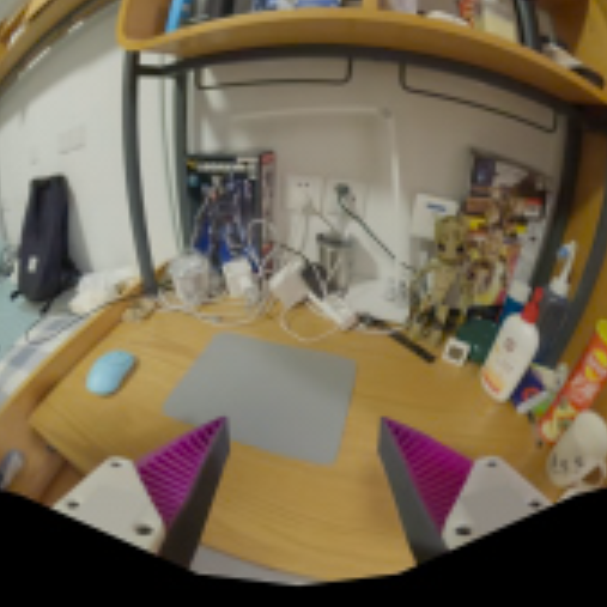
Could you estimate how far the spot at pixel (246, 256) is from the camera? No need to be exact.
0.71 m
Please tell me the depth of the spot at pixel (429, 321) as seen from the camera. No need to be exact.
0.58 m
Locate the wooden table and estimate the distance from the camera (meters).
(113, 404), 0.41 m
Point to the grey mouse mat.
(267, 400)
